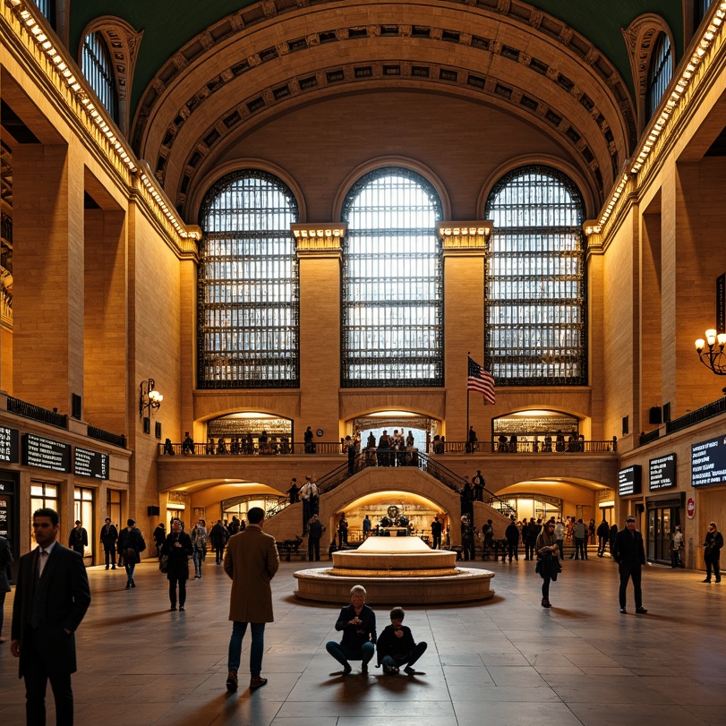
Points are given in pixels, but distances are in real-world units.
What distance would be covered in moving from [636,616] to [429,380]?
92.1 ft

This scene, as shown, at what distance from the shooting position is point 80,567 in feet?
19.1

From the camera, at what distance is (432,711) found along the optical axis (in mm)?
6892

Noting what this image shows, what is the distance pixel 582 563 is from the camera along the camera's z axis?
27.8 meters

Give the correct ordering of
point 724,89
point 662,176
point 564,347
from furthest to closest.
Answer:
point 564,347, point 662,176, point 724,89

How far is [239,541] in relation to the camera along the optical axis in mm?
7948

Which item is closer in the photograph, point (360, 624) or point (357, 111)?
point (360, 624)

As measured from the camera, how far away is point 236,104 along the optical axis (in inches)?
1583

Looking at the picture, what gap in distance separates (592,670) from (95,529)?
2253 cm

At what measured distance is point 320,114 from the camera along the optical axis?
41862 millimetres

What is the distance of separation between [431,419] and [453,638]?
3161 cm

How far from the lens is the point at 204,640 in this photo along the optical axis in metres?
10.8

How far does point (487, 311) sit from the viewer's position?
40954 millimetres

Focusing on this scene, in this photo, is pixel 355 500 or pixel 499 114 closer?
pixel 355 500

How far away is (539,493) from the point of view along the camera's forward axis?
4096 centimetres

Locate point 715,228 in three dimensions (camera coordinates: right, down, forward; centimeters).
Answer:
(1053, -400, 2752)

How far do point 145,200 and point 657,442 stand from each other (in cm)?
2024

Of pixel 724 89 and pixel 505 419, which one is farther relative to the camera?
pixel 505 419

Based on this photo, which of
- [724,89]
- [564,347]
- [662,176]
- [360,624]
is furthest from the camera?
[564,347]

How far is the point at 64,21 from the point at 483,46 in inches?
732

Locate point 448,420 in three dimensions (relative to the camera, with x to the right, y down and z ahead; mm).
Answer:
(3736, 2492, 39981)

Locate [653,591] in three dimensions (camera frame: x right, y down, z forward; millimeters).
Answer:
(5549, 4367, 17491)

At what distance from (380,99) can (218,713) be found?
37822 mm
